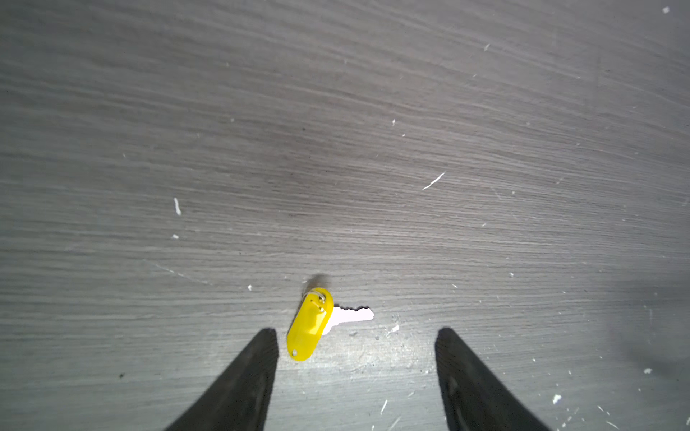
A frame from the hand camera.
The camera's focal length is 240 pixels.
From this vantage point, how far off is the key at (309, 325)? 16.4 cm.
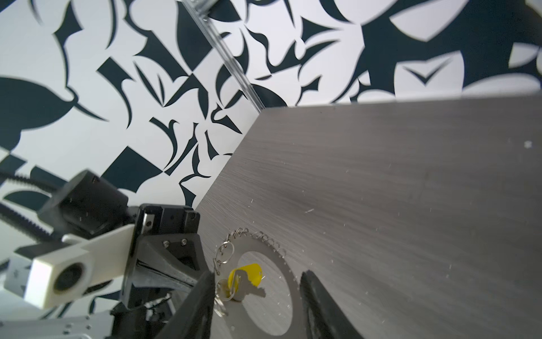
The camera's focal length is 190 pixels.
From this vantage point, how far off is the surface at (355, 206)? 39.1 cm.
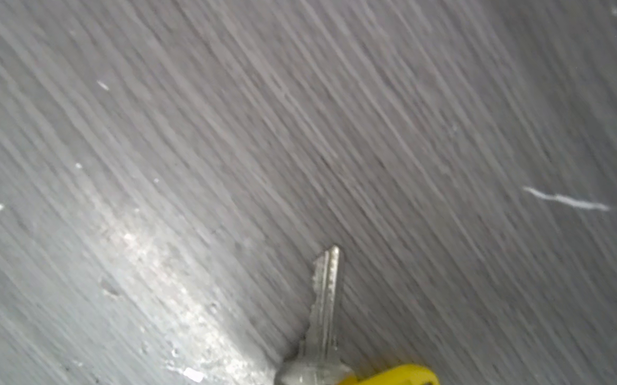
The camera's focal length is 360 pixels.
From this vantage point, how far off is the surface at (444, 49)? 9.2 cm.
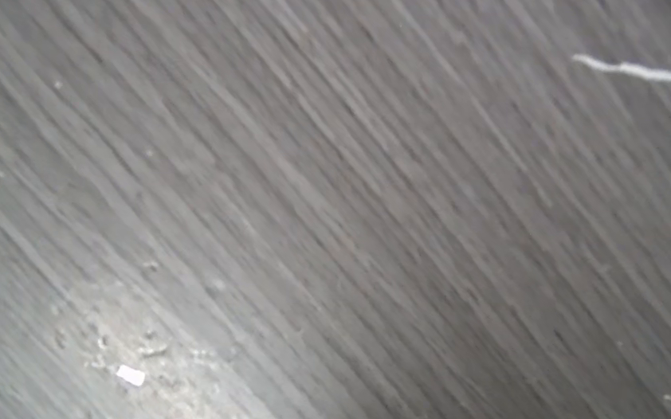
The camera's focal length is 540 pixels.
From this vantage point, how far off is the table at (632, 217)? 10.1 cm.
